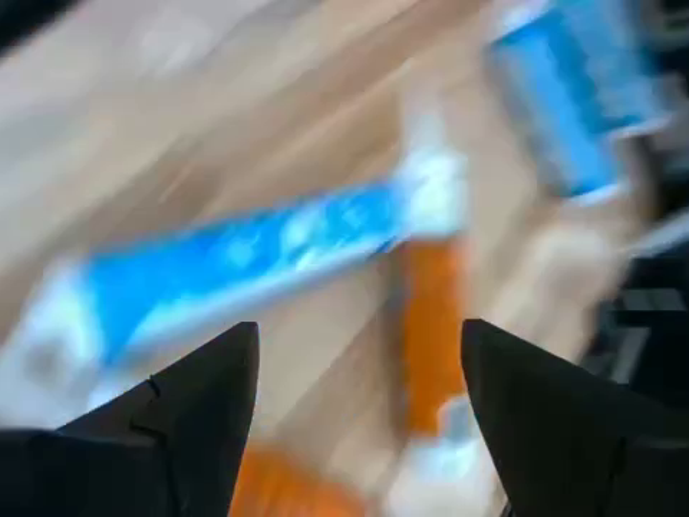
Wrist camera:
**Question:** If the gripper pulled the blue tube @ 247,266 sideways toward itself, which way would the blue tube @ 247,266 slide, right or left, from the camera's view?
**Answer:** right

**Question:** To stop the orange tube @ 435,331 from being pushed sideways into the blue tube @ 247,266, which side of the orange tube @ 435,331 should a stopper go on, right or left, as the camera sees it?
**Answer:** left

